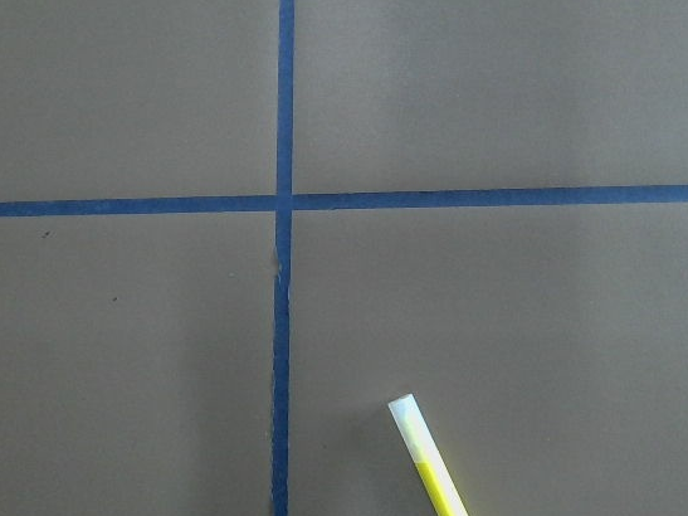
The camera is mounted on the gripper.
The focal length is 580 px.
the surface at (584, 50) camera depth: 35.6cm
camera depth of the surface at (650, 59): 35.1cm
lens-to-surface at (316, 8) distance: 37.8cm
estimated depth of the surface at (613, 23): 35.6cm
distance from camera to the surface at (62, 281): 37.9cm
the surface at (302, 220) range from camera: 36.5cm
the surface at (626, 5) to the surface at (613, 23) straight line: 1.4cm
